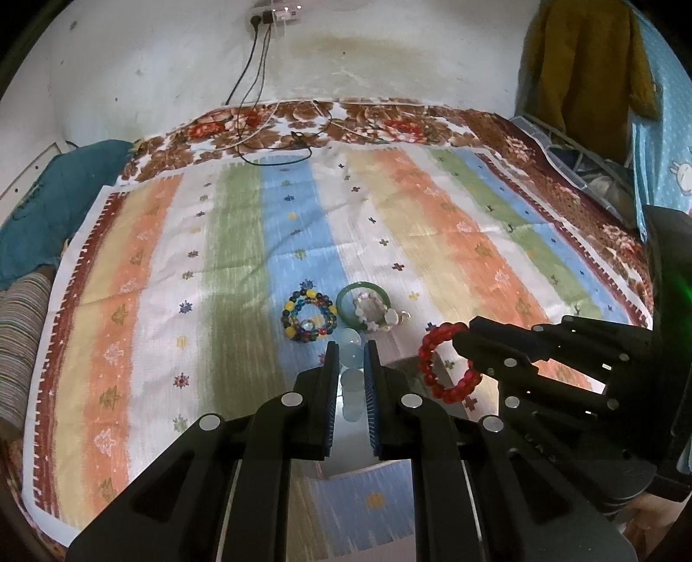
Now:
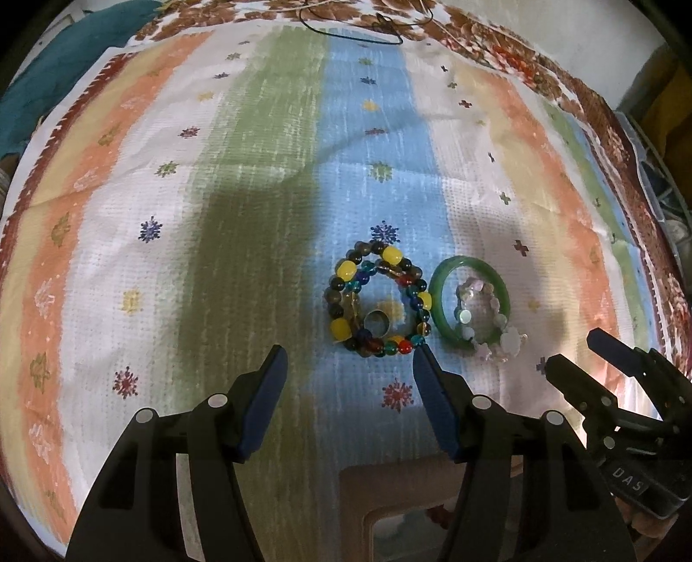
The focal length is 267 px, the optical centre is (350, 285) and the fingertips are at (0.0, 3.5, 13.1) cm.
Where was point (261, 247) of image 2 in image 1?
[246, 305]
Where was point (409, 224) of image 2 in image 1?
[319, 277]
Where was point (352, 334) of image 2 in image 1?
[296, 332]
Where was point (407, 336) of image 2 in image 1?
[324, 328]
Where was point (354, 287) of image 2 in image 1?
[294, 312]
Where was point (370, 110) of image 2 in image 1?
[292, 219]
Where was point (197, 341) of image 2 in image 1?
[222, 351]
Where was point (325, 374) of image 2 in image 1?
[286, 355]
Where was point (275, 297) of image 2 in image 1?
[257, 325]
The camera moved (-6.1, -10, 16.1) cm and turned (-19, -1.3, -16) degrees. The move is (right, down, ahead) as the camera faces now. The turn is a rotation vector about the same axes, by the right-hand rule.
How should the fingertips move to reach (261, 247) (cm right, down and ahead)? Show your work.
Match in image 1: (246, 305)
Lens distortion: small
Without the rotation = (246, 305) rotated by (19, 1.3, 16) degrees = (259, 186)
Parallax in y = 186 - 247 = -61 px
Pixels from centre = 186 - 285 = -99 px
Depth = (focal length * move down - pixels from centre * move ahead) / parallax = (267 * (-10) - (-99) * 16.1) / (-61) = (-2670 - (-1593.9)) / (-61) = -1076.1 / (-61) = 17.6 cm
Right of the camera: about -6.2 cm
Down from the camera: about -2.6 cm
From the fingertips = (right, down, depth) - fingertips = (-6.2, -2.6, 17.6) - (0.0, 3.5, 13.1) = (-6.2, -6.1, 4.5) cm
Between the fingers? no
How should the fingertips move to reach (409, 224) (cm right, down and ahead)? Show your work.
Match in image 1: (319, 277)
Lens distortion: small
Without the rotation = (319, 277) rotated by (19, 1.3, 16) degrees = (340, 177)
Parallax in x = 340 - 409 = -69 px
Pixels from centre = 340 - 350 = -10 px
Depth = (focal length * move right - pixels from centre * move ahead) / parallax = (267 * (-6.1) - (-10) * 16.1) / (-69) = (-1628.7 - (-161)) / (-69) = -1467.7 / (-69) = 21.3 cm
Right of the camera: about 4.9 cm
Down from the camera: about -5.0 cm
From the fingertips = (right, down, depth) - fingertips = (4.9, -5.0, 21.3) - (0.0, 3.5, 13.1) = (4.9, -8.5, 8.2) cm
Between the fingers? no
